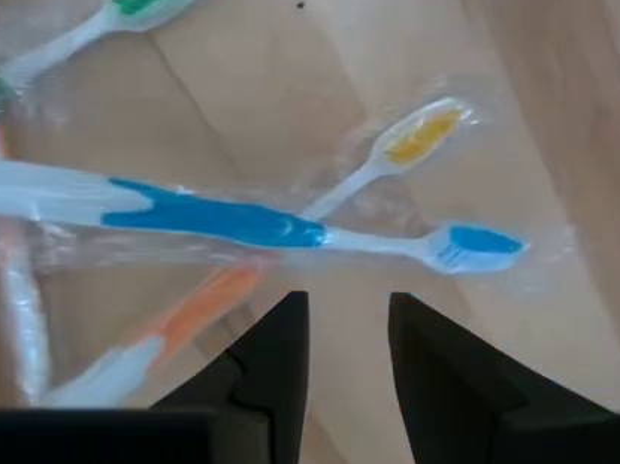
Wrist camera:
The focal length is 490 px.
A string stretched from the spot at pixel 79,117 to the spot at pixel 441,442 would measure 13 centimeters.
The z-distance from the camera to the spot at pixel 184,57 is 14 centimeters.
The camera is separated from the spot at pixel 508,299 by 17 centimeters.
